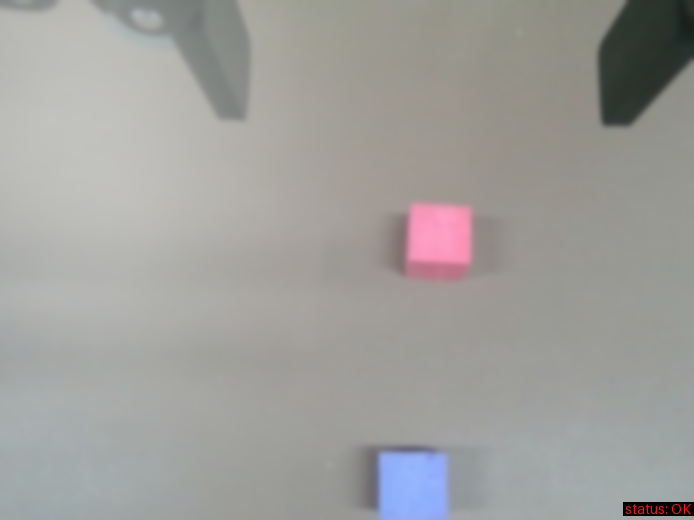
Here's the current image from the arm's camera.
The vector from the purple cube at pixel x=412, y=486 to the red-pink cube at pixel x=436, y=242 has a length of 0.229 m.
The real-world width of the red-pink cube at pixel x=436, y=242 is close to 0.064 m.
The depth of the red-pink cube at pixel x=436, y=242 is 0.576 m.
